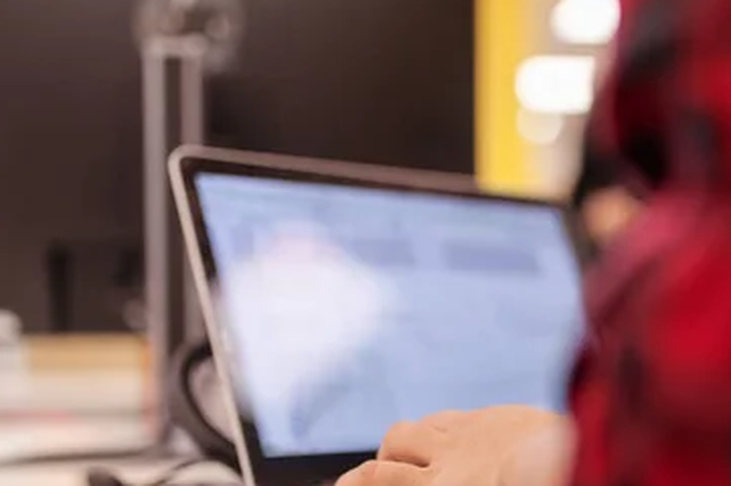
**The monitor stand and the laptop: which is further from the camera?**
the monitor stand

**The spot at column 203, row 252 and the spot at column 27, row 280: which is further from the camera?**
the spot at column 27, row 280

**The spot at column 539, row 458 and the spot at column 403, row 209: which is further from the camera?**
the spot at column 403, row 209

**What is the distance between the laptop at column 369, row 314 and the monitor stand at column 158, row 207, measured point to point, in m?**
0.39 meters

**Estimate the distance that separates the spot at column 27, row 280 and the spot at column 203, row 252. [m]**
0.53 meters

